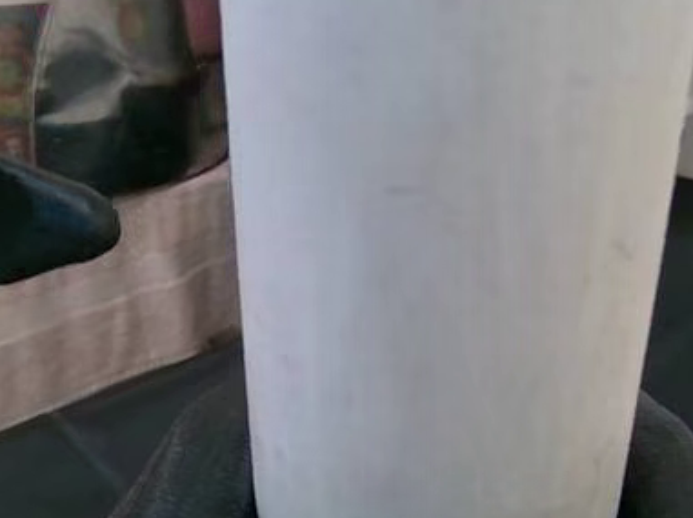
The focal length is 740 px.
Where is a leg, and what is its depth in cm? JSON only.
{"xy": [457, 255], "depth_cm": 5.2}
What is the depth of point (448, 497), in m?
0.055
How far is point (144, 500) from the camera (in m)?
0.066
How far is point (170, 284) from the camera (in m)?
0.783
